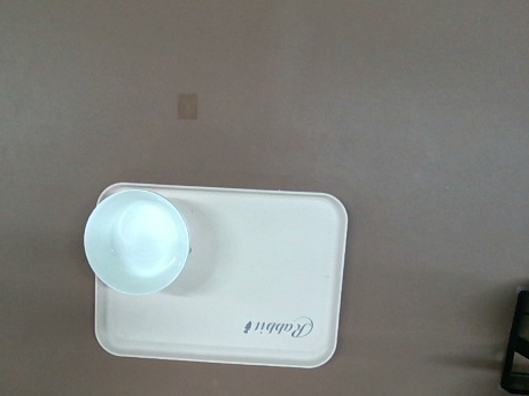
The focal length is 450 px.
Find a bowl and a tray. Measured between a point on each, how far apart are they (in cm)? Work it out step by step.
Bowl: pixel (137, 241), depth ≈ 54.3 cm
Tray: pixel (285, 256), depth ≈ 55.3 cm
Offset across the image ≈ 18.3 cm
Depth offset = 55.3 - 54.3 = 1.0 cm
Total distance = √(offset across the image² + depth offset²) = √(18.3² + 1.0²) = 18.3 cm
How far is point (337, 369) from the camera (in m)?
0.572
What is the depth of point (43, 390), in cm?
59.3
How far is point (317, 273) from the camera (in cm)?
55.5
